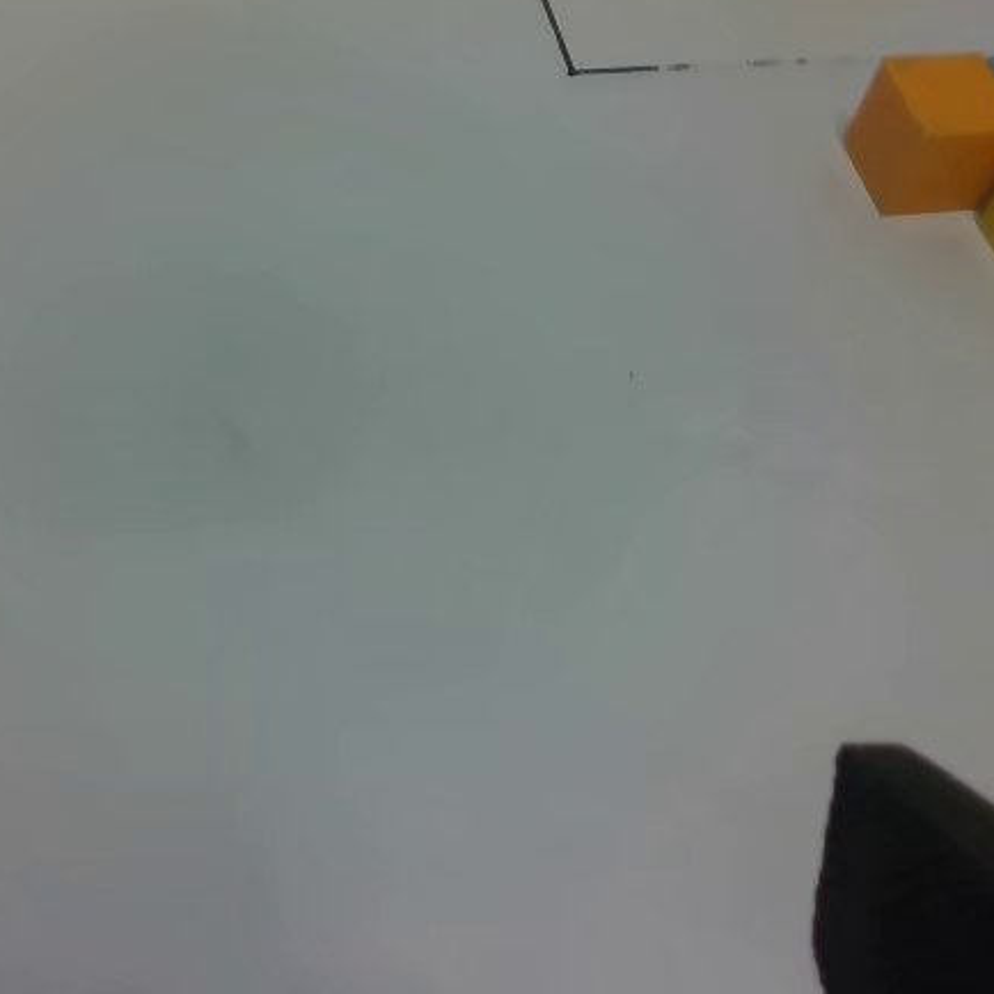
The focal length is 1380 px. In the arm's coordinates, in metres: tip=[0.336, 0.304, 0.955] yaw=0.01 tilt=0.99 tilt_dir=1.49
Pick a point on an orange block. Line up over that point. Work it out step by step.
Orange block: at (937, 131)
Where the gripper would land: below the image
Error right in the image ≈ 0.216 m
Error up in the image ≈ 0.302 m
Image right, in the arm's axes = (cos(yaw), sin(yaw)) = (cos(0.01), sin(0.01)) = (1.000, 0.010)
Image up, in the arm's axes = (-sin(yaw), cos(yaw)) = (-0.010, 1.000)
Move = error right × image right + error up × image up = 0.216 × (1.000, 0.010) + 0.302 × (-0.010, 1.000) = (0.213, 0.304) m
Goal = tip + move = (0.336, 0.304) + (0.213, 0.304) = (0.549, 0.608) m
Length of the move = √(0.213² + 0.304²) = 0.371 m
Lined up before the move (within 0.02 m)? 0.371 ≥ 0.02, so no
